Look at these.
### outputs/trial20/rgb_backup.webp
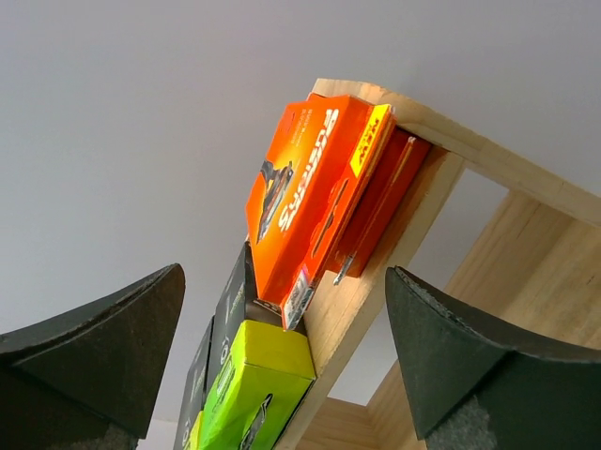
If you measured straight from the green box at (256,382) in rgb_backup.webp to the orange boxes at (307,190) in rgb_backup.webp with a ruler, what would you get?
Close to 150 millimetres.

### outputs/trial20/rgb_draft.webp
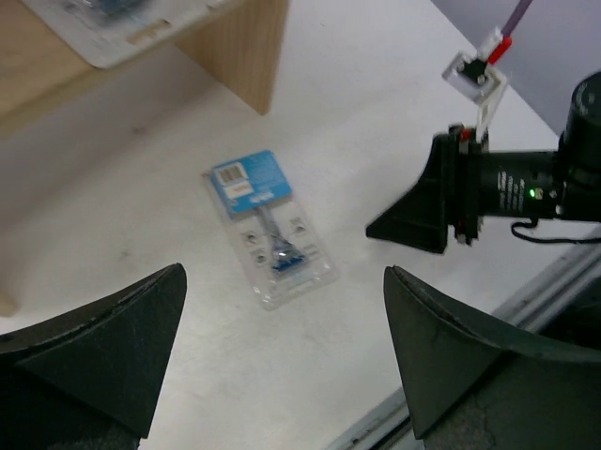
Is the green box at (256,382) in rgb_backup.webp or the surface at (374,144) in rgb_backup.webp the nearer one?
the surface at (374,144) in rgb_backup.webp

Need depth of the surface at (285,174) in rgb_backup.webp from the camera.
The depth is 223 millimetres.

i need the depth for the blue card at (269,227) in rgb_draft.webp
Estimated at 461 millimetres.

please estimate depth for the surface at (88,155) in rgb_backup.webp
Maybe 458 millimetres.

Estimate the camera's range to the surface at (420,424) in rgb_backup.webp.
The camera is 109 millimetres from the surface at (420,424) in rgb_backup.webp.

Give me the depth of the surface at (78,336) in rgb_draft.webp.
Maybe 78 millimetres.

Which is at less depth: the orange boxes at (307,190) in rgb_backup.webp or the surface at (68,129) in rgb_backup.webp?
It's the orange boxes at (307,190) in rgb_backup.webp.

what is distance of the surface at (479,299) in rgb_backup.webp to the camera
It's about 423 millimetres away.

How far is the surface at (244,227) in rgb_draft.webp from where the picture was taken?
Its depth is about 455 millimetres.

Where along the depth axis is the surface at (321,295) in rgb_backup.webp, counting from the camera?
It's roughly 298 millimetres from the lens.

